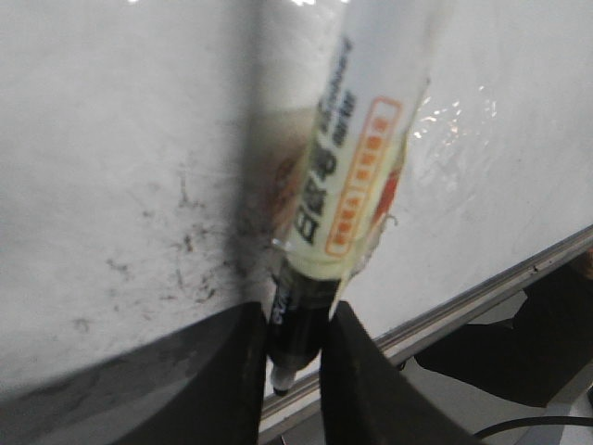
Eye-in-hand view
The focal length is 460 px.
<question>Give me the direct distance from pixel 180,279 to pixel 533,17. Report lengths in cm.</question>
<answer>Approx. 12.4 centimeters</answer>
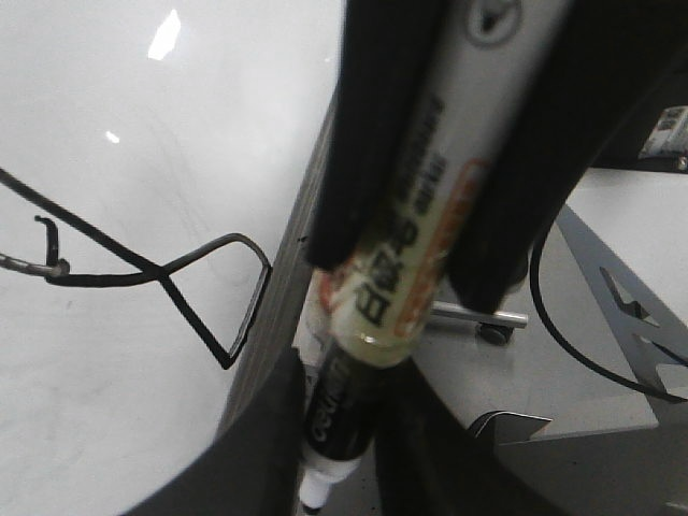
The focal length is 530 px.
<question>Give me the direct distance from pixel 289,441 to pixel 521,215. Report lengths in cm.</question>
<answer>Approx. 4.6 centimeters</answer>
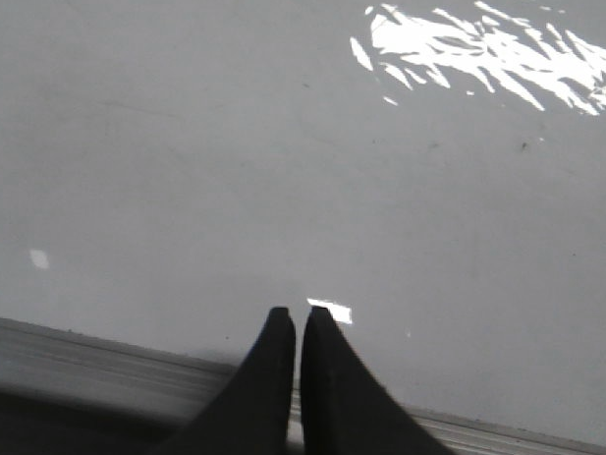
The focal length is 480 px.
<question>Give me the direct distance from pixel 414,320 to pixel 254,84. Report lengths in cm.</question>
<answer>Approx. 9.6 centimeters</answer>
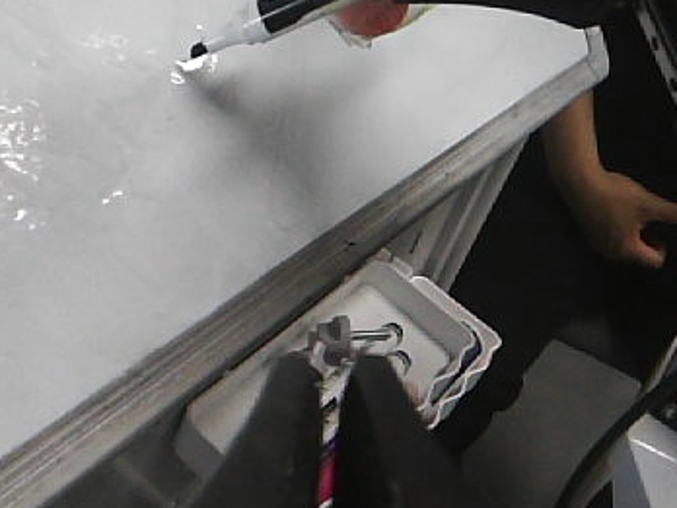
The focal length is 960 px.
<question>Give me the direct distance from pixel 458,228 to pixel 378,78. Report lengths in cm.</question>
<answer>Approx. 31.3 centimeters</answer>
